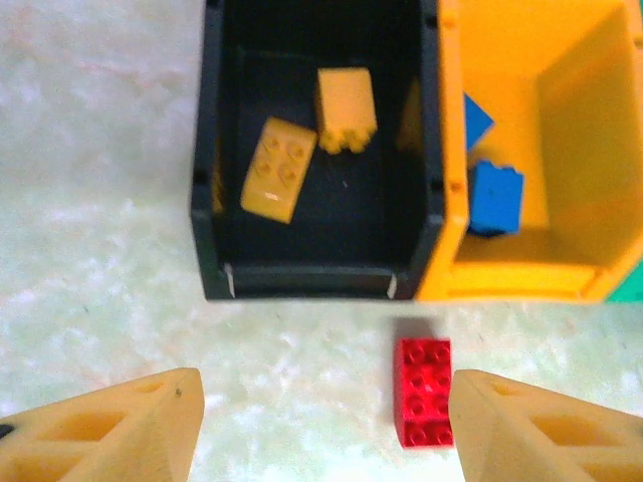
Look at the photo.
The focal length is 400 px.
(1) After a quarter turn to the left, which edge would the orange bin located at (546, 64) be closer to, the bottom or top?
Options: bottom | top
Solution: top
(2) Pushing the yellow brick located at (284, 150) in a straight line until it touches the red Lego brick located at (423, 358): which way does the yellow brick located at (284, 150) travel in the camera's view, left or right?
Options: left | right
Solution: right
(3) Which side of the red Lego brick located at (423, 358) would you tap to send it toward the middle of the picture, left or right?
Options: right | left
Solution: right
